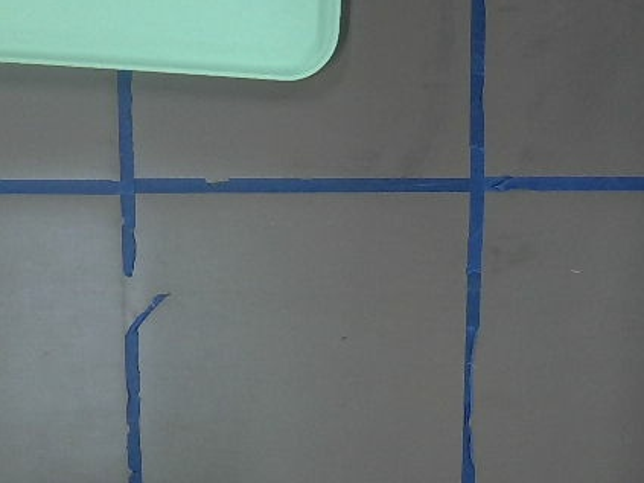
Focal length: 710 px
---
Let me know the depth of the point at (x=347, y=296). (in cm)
49.2
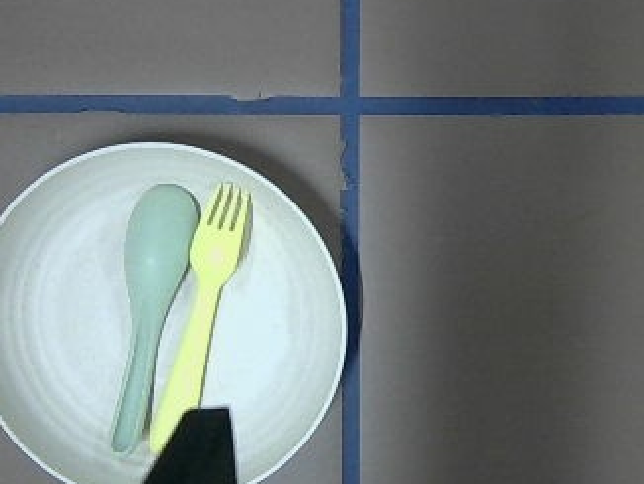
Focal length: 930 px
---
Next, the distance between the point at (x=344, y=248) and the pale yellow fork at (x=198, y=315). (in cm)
8.5
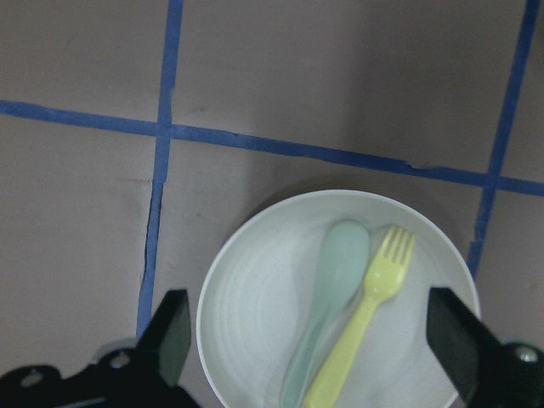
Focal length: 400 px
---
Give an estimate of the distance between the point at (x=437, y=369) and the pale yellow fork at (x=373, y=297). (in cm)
8.2
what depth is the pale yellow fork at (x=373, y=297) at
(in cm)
27.7
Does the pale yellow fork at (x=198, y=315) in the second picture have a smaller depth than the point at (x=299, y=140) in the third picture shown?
no
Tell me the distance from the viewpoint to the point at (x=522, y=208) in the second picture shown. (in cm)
49.1
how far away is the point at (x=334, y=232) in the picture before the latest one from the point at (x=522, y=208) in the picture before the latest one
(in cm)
10.3
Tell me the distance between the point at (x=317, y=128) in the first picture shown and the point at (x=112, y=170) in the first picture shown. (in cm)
14.2
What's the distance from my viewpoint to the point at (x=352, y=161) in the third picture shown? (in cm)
28.1
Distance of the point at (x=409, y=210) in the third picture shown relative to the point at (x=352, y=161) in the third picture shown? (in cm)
5.1
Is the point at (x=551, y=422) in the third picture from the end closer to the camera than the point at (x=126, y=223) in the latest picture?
no
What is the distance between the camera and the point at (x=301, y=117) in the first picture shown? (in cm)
47.9
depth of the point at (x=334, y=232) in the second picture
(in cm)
50.6
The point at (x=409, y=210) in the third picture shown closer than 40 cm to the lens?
yes
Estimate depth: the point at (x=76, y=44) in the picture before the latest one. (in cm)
50.0
